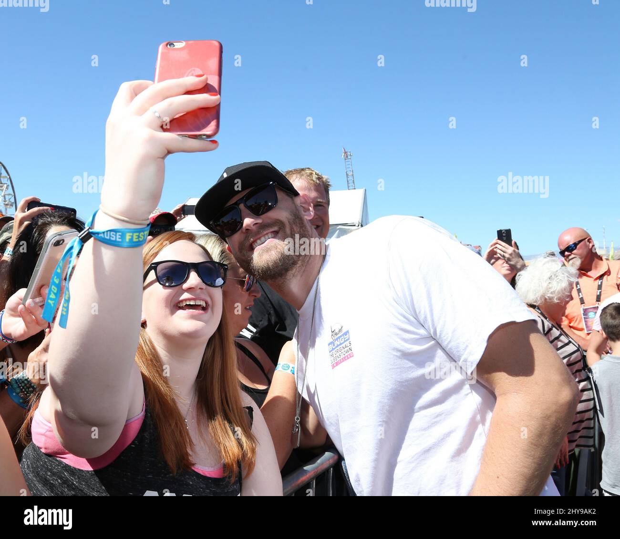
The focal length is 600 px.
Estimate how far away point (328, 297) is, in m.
1.09
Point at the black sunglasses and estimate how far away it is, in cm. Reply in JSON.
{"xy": [183, 270], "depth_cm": 108.3}
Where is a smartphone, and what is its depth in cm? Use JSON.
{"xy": [187, 67], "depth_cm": 76.4}
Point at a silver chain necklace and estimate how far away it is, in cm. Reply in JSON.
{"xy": [297, 359], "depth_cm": 122.7}
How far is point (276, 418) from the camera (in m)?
1.26
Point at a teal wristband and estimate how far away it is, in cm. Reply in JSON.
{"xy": [72, 256], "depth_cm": 68.3}
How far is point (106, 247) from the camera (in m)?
0.66
